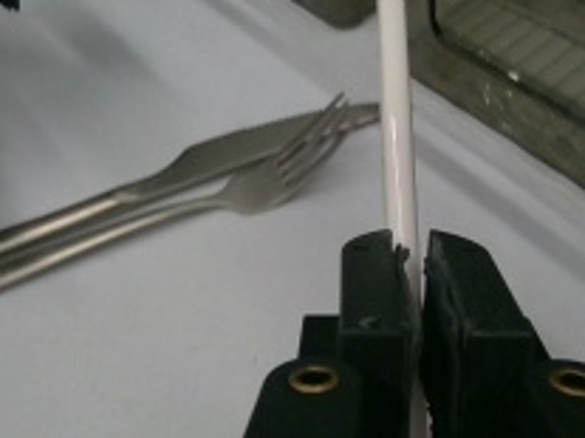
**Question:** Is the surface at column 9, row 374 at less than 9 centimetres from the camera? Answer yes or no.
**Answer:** no

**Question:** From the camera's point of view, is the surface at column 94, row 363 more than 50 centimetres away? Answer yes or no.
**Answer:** no

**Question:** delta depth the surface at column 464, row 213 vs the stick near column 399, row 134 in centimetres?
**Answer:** 12.0 centimetres

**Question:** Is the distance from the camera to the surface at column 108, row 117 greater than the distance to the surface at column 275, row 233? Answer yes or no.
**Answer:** yes

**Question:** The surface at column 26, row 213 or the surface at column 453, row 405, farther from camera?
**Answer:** the surface at column 26, row 213

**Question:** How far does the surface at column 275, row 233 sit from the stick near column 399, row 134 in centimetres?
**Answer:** 13.6 centimetres

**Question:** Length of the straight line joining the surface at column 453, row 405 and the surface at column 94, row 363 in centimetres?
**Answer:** 17.6 centimetres

